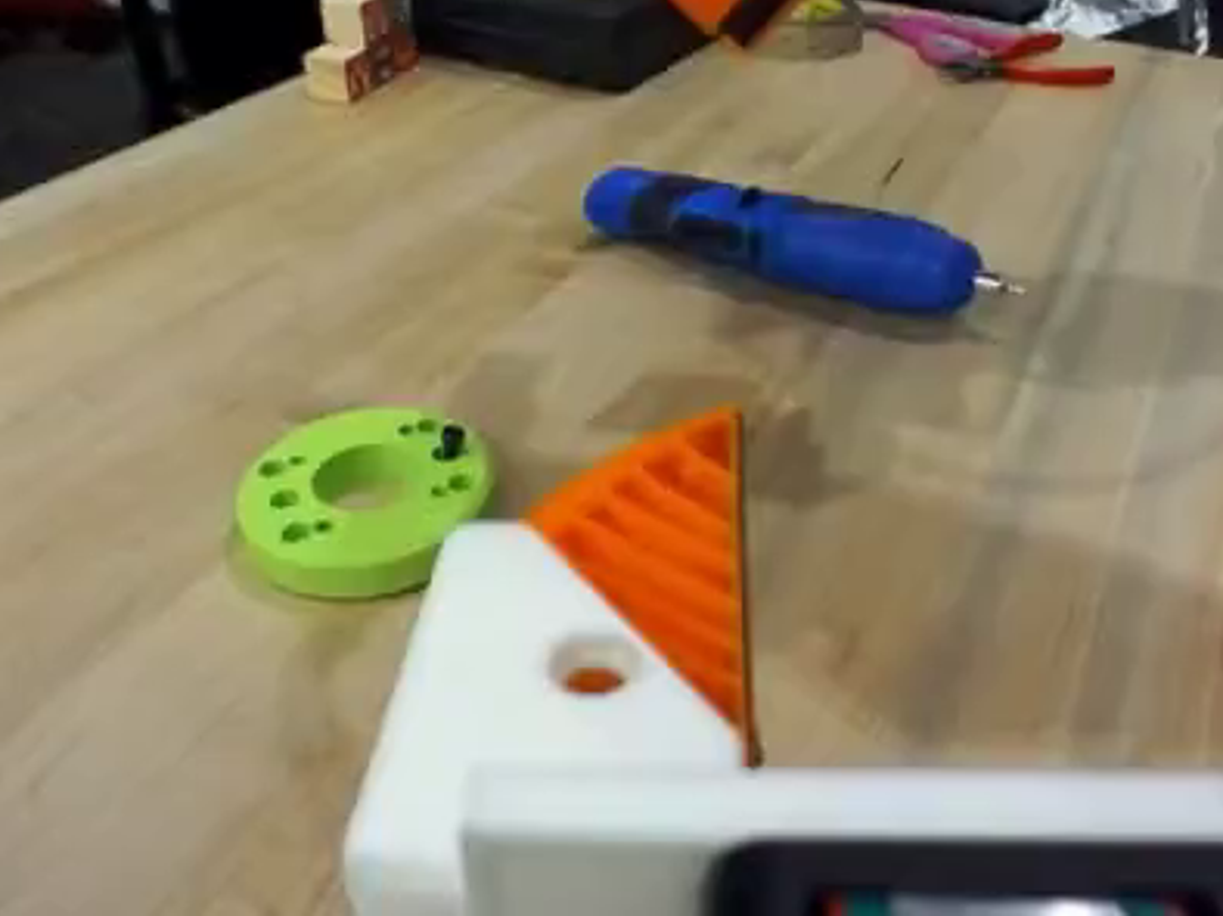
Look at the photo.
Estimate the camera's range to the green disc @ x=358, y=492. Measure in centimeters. 42.5 cm
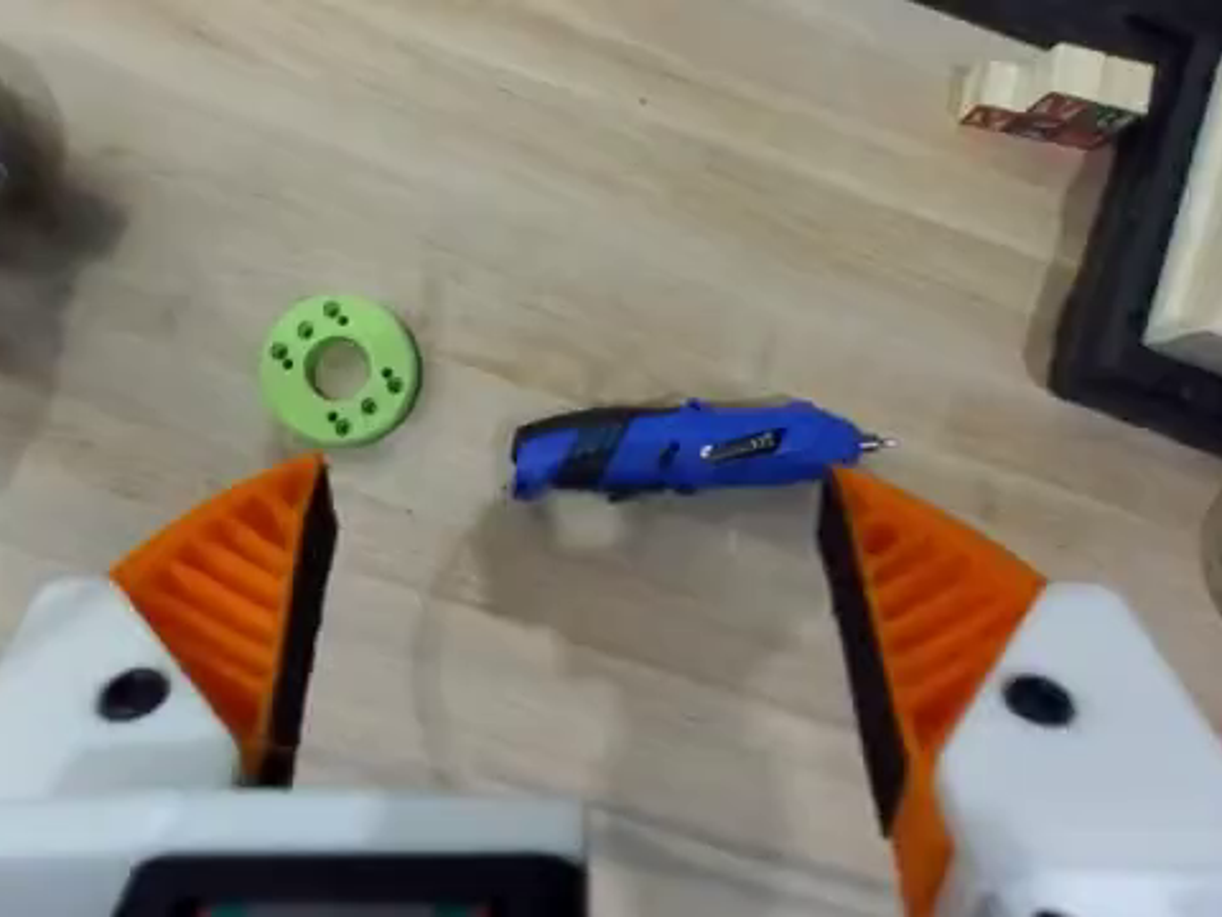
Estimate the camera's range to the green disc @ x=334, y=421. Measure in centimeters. 54.4 cm
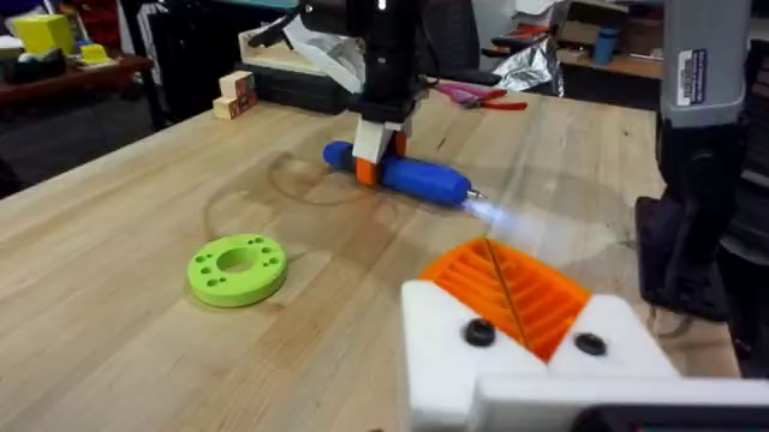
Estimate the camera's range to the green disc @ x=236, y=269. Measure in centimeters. 42.1 cm
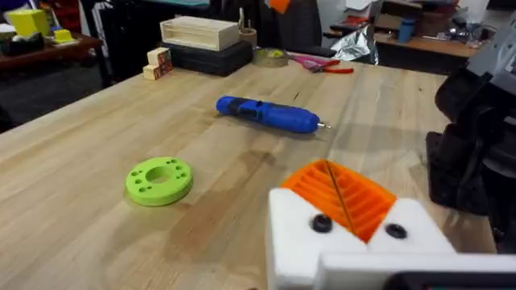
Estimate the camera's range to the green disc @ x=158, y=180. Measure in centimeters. 42.3 cm
